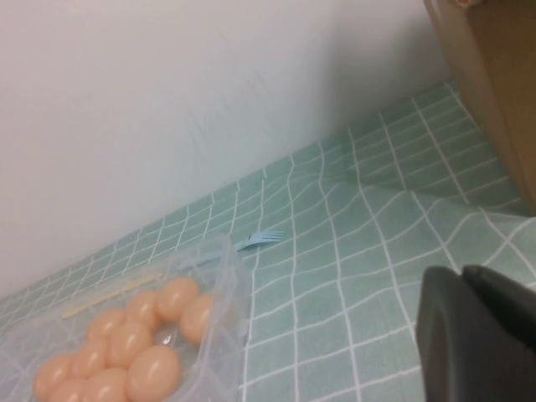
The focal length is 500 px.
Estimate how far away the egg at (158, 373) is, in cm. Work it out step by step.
Actual size ≈ 4.5 cm
Endpoints: (128, 373), (180, 373)
Size in the image = 180 − 128 = 52 px
Distance from the camera = focal length × actual size / size in the image = 500 × 4.5 / 52 = 43.3 cm
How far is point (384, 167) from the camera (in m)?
0.59
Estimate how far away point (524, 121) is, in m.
0.35
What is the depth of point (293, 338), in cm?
42.8
